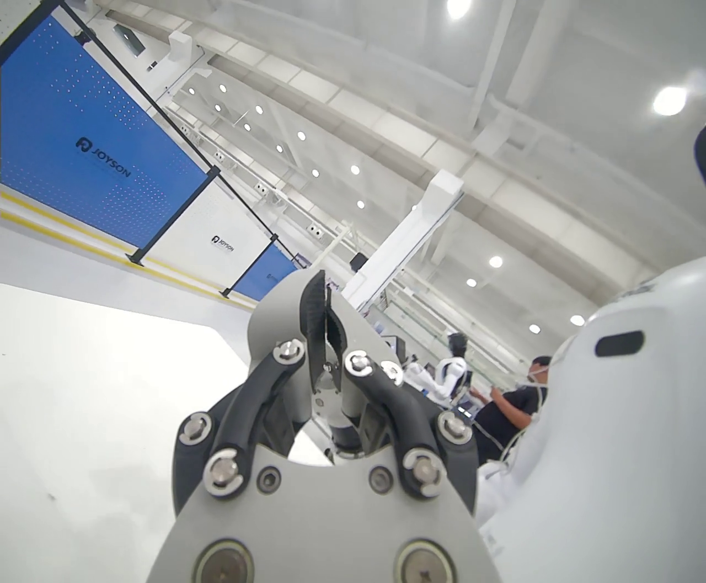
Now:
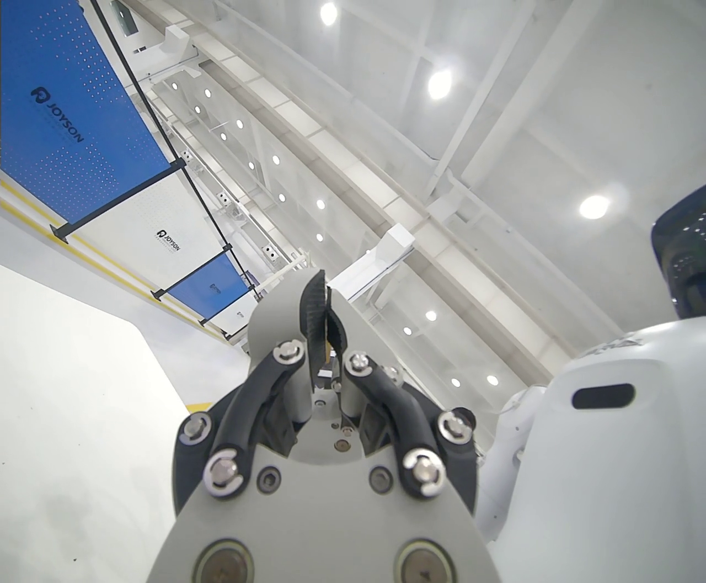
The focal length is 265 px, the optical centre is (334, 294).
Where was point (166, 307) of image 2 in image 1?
[235, 303]
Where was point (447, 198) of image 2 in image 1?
[494, 126]
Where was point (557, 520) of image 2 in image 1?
[574, 463]
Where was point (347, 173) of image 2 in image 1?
[375, 129]
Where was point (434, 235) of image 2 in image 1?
[486, 172]
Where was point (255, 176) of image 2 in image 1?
[285, 158]
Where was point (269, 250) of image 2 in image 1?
[314, 229]
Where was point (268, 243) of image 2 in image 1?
[312, 222]
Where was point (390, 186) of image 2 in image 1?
[425, 131]
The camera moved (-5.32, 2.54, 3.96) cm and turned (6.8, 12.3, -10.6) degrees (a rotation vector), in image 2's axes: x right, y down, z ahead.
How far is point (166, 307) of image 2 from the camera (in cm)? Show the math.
Same point in image 1: (235, 303)
Lens distortion: small
Corrected for the turn = (235, 303) rotated by (-6.8, -12.3, 10.6) degrees = (159, 311)
Disparity in x = 159 - 166 = -7 px, too small to triangulate
Estimated depth ~ 327.2 cm
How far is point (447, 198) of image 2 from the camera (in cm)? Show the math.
Same point in image 1: (494, 126)
Lens distortion: too large to triangulate
Estimated depth ~ 393.4 cm
